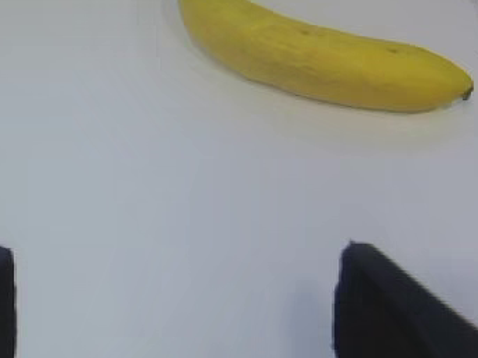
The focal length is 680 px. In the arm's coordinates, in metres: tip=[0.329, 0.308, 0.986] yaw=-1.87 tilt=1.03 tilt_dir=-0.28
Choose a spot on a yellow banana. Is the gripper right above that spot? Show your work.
Yellow banana: pixel (314, 48)
Where the gripper would land: below the picture
Offset right in the picture ≈ 0.077 m
Offset up in the picture ≈ 0.218 m
Picture right, in the arm's axes = (cos(yaw), sin(yaw)) = (cos(-1.87), sin(-1.87)) = (-0.295, -0.956)
Picture up, in the arm's axes = (-sin(yaw), cos(yaw)) = (0.956, -0.295)
Move = offset right · picture right + offset up · picture up = 0.077 · (-0.295, -0.956) + 0.218 · (0.956, -0.295) = (0.186, -0.138) m
New position = tip + move = (0.329, 0.308) + (0.186, -0.138) = (0.515, 0.170) m
Length of the move = √(0.186² + (-0.138)²) = 0.232 m
Lined up (within 0.02 m)? 0.232 ≥ 0.02, so no
